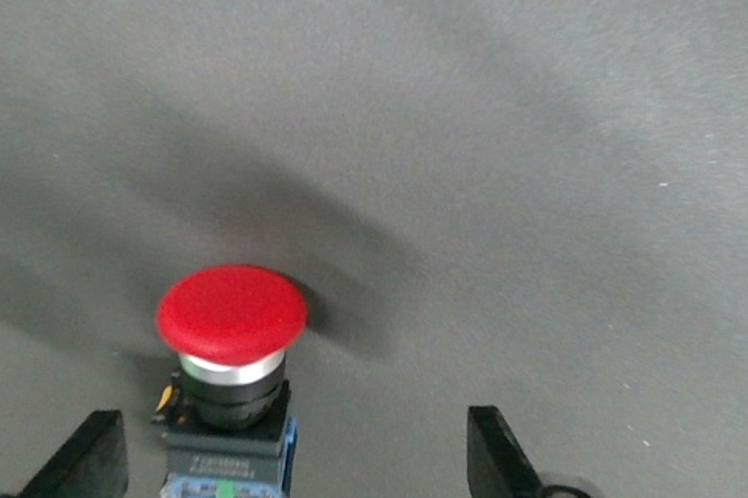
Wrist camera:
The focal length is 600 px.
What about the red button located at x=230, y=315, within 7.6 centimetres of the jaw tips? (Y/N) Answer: Y.
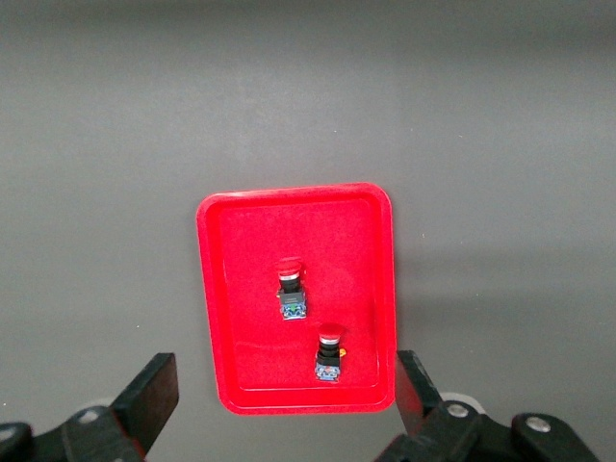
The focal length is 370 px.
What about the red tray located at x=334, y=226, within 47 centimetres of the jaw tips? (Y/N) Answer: Y.
